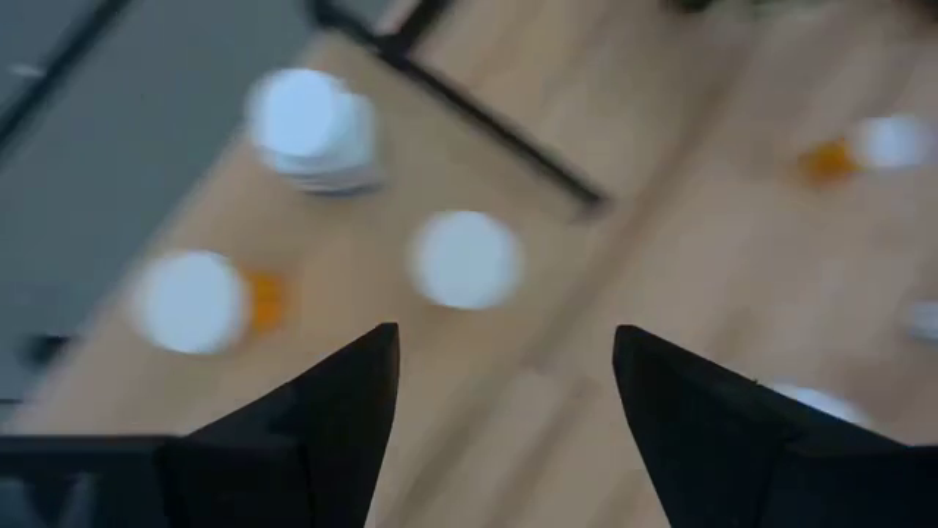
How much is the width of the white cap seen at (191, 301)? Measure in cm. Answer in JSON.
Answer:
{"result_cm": 4.5}
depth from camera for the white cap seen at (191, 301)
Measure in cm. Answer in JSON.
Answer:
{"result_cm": 20.5}
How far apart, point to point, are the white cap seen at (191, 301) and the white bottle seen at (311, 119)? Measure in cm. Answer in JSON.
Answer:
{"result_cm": 9.4}
